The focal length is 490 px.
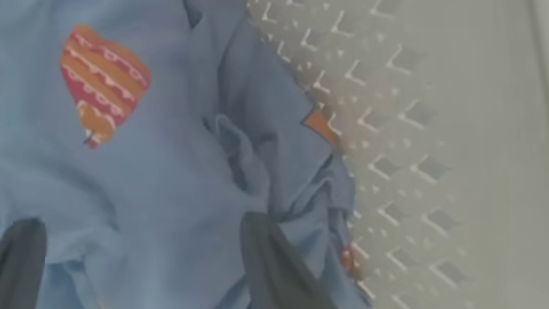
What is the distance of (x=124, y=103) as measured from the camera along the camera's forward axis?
97 millimetres

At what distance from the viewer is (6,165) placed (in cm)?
9.5

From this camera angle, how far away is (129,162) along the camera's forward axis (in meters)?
0.10

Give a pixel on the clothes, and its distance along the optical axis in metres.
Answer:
(109, 133), 0.097 metres

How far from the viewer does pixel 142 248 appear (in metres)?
0.10

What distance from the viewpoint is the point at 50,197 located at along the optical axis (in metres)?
0.10

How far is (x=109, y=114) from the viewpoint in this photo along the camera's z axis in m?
0.10

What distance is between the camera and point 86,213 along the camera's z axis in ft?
0.32
